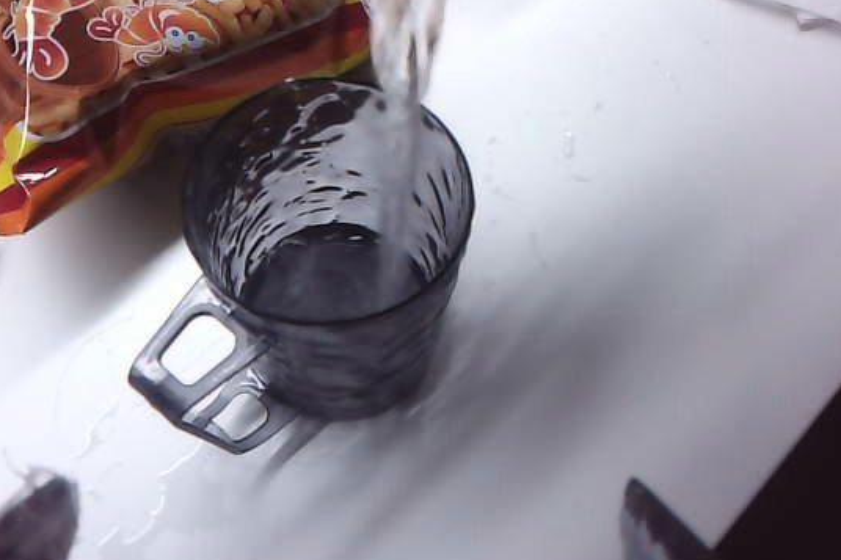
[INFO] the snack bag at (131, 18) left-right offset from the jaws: 9 centimetres to the left
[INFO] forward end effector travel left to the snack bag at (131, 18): 19 centimetres
